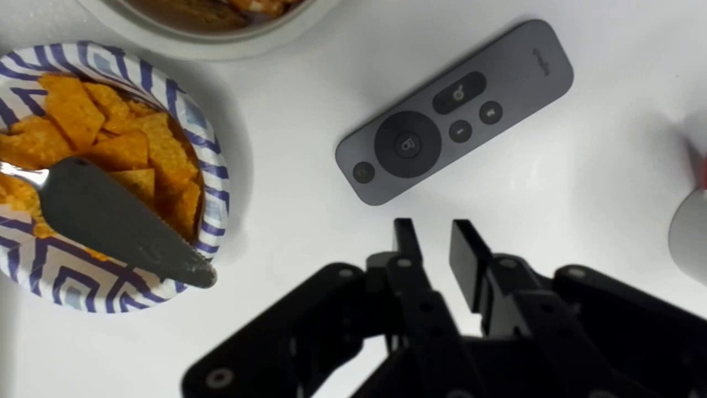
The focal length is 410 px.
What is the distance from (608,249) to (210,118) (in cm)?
26.0

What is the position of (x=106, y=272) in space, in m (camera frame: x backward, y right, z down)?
(-0.250, -0.153, 0.044)

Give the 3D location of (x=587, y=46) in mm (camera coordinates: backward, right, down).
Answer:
(-227, 130, -86)

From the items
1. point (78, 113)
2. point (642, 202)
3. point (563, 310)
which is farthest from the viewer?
point (642, 202)

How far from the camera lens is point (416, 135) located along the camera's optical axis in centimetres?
23.6

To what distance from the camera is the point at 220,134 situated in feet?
0.801

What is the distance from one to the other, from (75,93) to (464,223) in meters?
0.209

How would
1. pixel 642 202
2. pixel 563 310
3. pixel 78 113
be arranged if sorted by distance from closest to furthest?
pixel 563 310, pixel 78 113, pixel 642 202

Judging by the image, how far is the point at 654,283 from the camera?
263 millimetres

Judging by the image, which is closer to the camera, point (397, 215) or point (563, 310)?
point (563, 310)

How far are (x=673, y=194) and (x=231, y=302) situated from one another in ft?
0.944

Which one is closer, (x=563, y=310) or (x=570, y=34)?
(x=563, y=310)

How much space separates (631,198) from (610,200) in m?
0.013

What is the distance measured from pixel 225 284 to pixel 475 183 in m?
0.174

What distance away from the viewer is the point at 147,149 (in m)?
0.229

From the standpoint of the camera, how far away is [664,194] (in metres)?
0.248

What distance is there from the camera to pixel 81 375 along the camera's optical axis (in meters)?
0.289

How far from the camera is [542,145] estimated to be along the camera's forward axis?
9.51 inches

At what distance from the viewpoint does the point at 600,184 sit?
247mm

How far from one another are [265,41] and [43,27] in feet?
0.478

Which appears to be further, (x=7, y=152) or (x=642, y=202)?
(x=642, y=202)

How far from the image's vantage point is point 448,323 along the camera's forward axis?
3.63 inches

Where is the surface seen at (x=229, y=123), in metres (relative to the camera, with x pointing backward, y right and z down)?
(-0.243, -0.076, -0.046)
